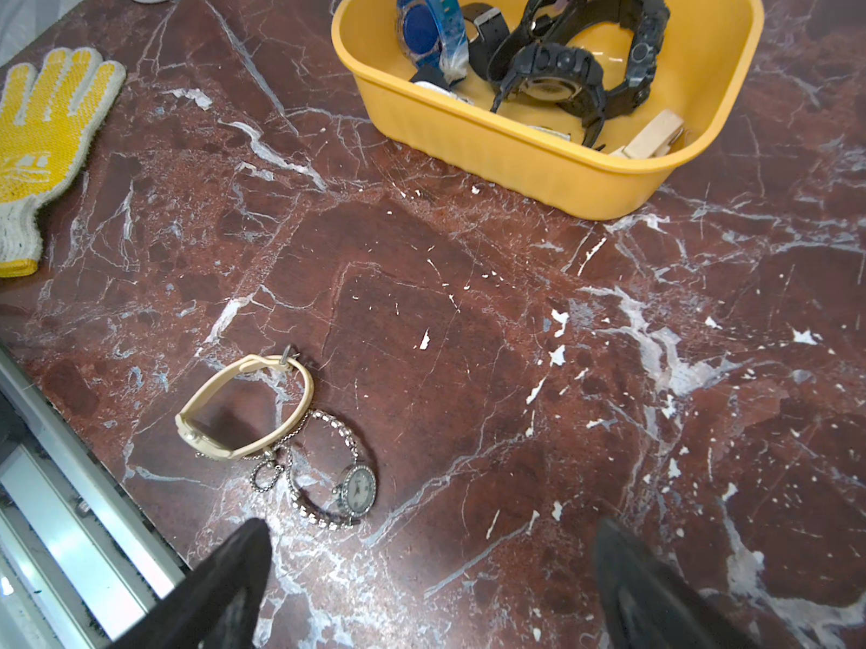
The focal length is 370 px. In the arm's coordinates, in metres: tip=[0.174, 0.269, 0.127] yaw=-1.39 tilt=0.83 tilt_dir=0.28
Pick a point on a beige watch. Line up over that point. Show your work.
Beige watch: pixel (251, 363)
Spot straight below the gripper: (454, 503)
Offset right in the picture: about -0.124 m
Offset up in the picture: about 0.073 m
Picture right, in the arm's axes = (cos(yaw), sin(yaw)) = (cos(-1.39), sin(-1.39)) = (0.180, -0.984)
Picture up, in the arm's axes = (-sin(yaw), cos(yaw)) = (0.984, 0.180)
Move = offset right * picture right + offset up * picture up = -0.124 * (0.180, -0.984) + 0.073 * (0.984, 0.180) = (0.050, 0.135) m
Target = tip + move = (0.174, 0.269) + (0.050, 0.135) = (0.224, 0.404) m
Distance to move = sqrt(0.050^2 + 0.135^2) = 0.144 m
Lined up already (within 0.02 m)? 0.144 >= 0.02, so no
